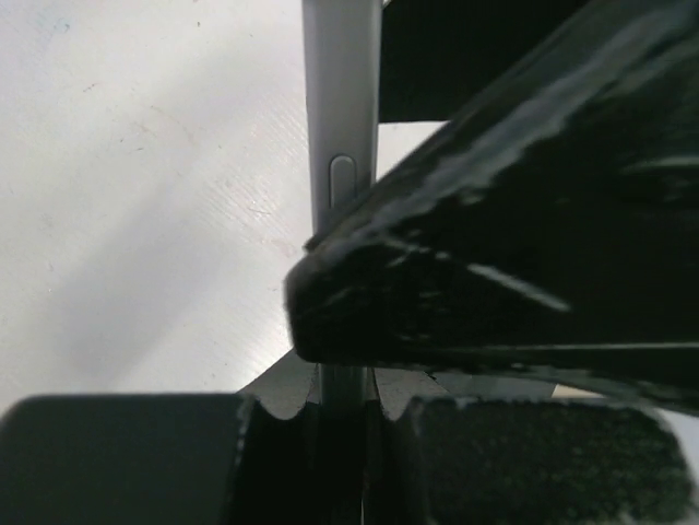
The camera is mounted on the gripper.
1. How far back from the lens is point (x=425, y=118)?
about 12.8 centimeters
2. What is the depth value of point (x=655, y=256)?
about 4.2 centimeters
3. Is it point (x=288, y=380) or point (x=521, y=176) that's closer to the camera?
point (x=521, y=176)
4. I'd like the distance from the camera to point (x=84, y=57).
about 25.0 centimeters
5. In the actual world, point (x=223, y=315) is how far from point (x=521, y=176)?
about 25.6 centimeters
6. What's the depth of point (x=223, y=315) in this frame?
about 27.3 centimeters
